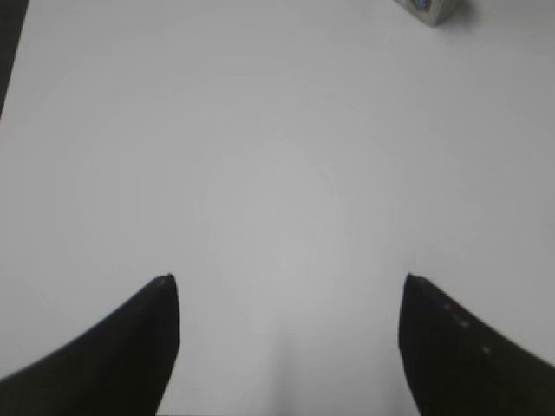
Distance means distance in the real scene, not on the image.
<question>Measure pixel (345, 157) to pixel (349, 263), straight line. A rough figure will do.</question>
<answer>The 3D distance between pixel (345, 157) and pixel (349, 263) comes to 9 centimetres.</answer>
<question>Give me the range from the camera to pixel (349, 263). A rough figure will do.</question>
<answer>The picture puts pixel (349, 263) at a depth of 33 centimetres.</answer>
<question>Between pixel (297, 373) and pixel (17, 225), which is nearer the lens?</question>
<answer>Comparing how far pixel (17, 225) and pixel (297, 373) are from the camera, the nearer is pixel (297, 373).</answer>
